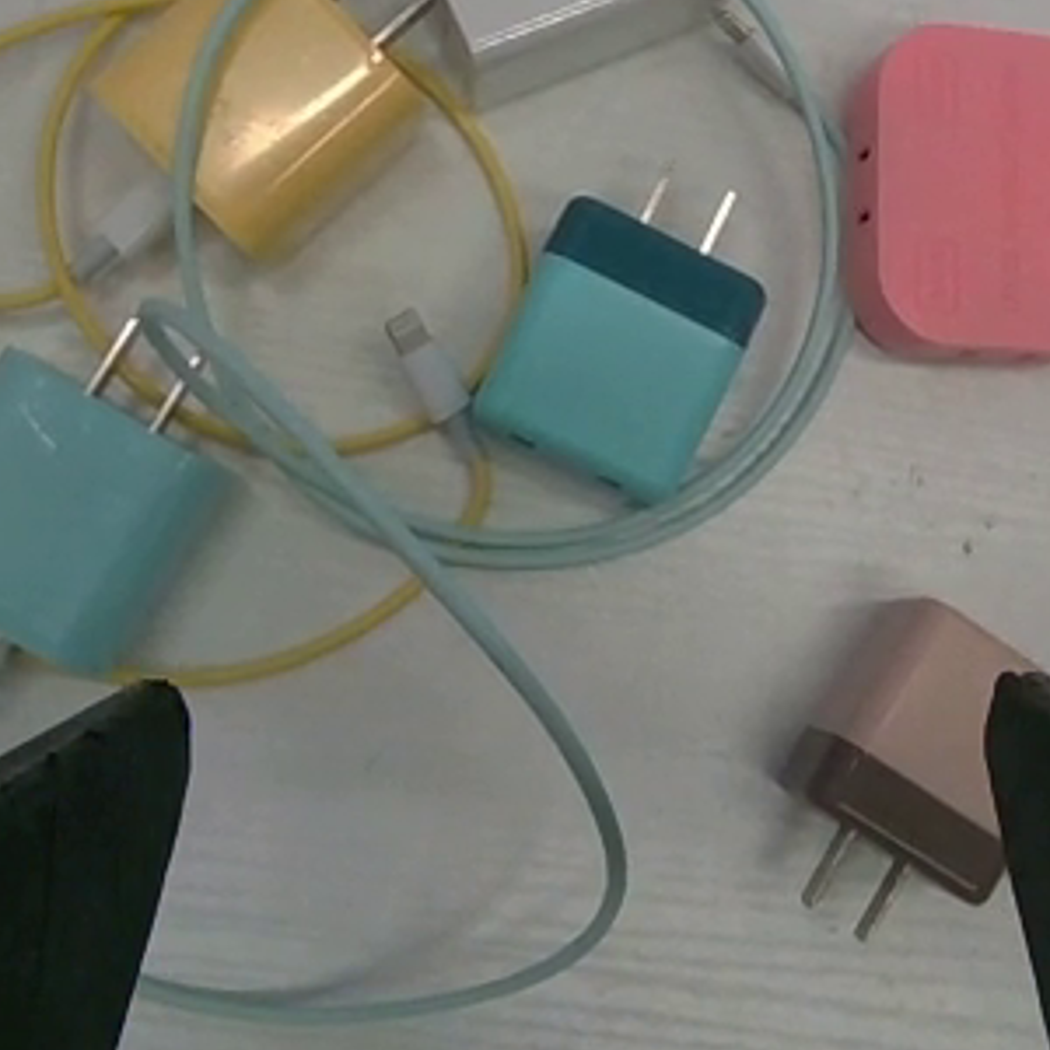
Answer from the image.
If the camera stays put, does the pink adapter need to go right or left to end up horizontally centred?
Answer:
left
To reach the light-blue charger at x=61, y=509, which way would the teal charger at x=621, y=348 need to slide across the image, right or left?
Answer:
left
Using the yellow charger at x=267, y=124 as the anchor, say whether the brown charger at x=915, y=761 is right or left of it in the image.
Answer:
right
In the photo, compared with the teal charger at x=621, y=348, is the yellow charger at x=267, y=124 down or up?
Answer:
up
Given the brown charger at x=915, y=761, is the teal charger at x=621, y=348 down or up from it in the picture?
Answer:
up
